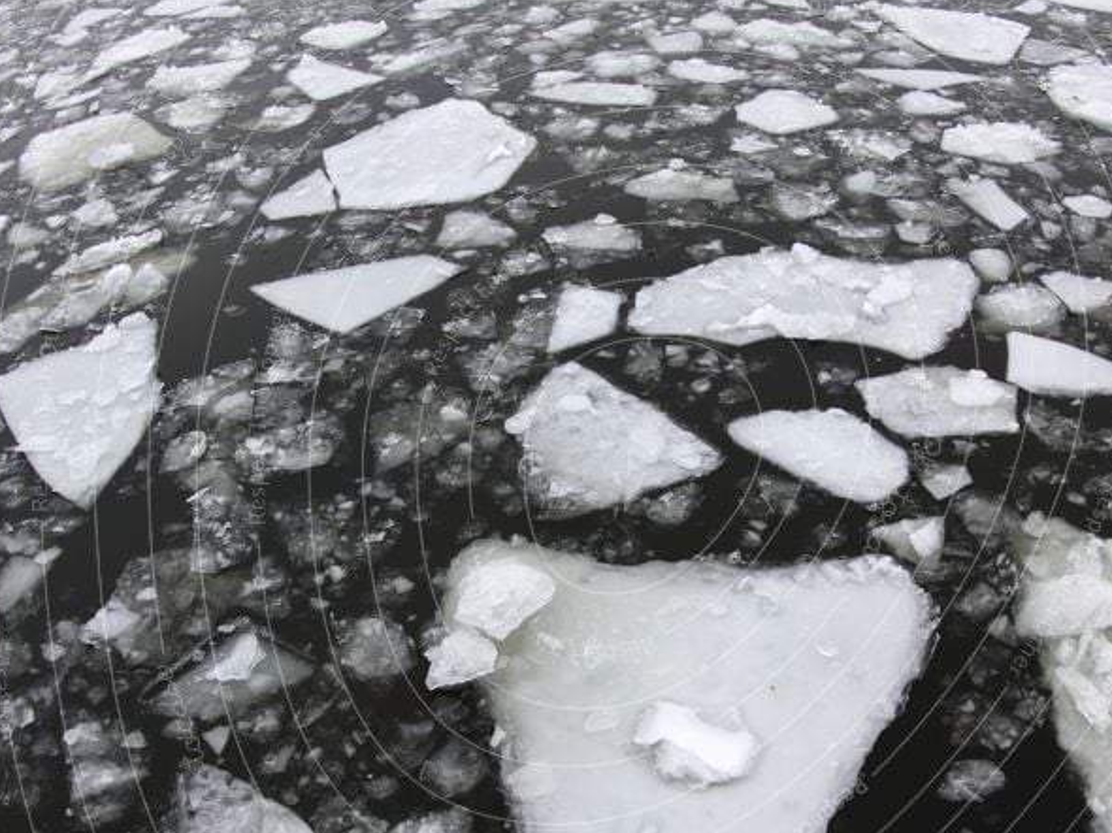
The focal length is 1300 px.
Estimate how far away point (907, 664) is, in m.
3.637
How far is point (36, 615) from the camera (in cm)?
392.6
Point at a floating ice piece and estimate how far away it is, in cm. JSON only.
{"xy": [732, 681], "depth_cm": 364.4}
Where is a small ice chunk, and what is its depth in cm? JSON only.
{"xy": [600, 443], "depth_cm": 430.7}
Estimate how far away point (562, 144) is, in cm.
594.7
